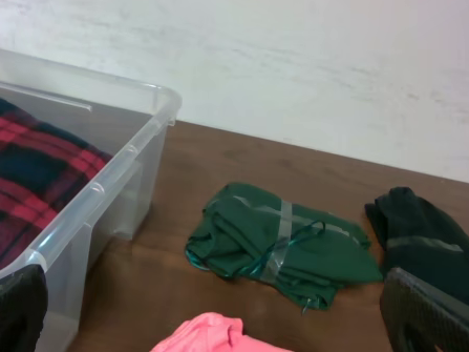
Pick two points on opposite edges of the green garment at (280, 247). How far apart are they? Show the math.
True size ≈ 16.6 cm
Opposite edges: (203, 219), (374, 281)
Apparent size = √((374 - 203)² + (281 - 219)²) = 182 px
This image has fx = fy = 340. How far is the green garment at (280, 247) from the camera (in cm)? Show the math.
Distance from the camera = focal length · true size / apparent size = 340 · 16.6 / 182 = 31.0 cm
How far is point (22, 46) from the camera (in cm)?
59.2
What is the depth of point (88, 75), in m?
0.346
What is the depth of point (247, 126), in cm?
61.6
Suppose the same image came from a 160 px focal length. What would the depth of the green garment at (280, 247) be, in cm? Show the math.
Distance from the camera = focal length · true size / apparent size = 160 · 16.6 / 182 = 14.6 cm
